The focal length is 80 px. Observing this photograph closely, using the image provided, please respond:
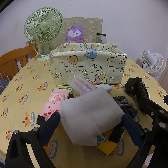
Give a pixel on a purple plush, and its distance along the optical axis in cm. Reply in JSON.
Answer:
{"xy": [75, 34], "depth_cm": 48.7}

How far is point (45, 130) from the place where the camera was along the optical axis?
6.6 centimetres

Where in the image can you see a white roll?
(107, 88)

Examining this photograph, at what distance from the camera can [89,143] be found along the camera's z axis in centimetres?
8.2

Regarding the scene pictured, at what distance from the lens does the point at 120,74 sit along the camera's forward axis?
20.5 cm

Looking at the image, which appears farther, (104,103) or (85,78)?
(85,78)

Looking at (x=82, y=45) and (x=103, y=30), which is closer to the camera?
(x=82, y=45)

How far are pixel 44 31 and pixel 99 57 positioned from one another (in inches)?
13.28

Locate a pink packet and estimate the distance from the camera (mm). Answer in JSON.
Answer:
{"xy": [54, 102], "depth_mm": 140}

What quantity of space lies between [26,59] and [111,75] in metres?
0.780

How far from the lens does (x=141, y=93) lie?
149mm

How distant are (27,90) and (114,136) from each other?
27.0 cm

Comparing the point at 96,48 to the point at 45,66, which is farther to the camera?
the point at 45,66

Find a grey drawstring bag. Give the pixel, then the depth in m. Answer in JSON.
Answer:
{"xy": [124, 103], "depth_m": 0.129}

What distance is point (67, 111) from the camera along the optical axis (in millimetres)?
106

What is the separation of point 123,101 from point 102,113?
5.5 centimetres

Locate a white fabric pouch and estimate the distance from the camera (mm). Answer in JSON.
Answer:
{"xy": [89, 113], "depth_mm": 102}

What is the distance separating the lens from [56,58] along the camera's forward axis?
0.553ft

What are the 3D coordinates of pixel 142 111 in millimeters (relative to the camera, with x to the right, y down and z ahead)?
(145, 66, 149)

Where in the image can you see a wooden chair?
(11, 62)

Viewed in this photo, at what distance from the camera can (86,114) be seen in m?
0.101

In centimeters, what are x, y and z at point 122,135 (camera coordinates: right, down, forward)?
(5.9, 7.9, 9.4)

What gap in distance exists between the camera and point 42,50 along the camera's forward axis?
0.604m
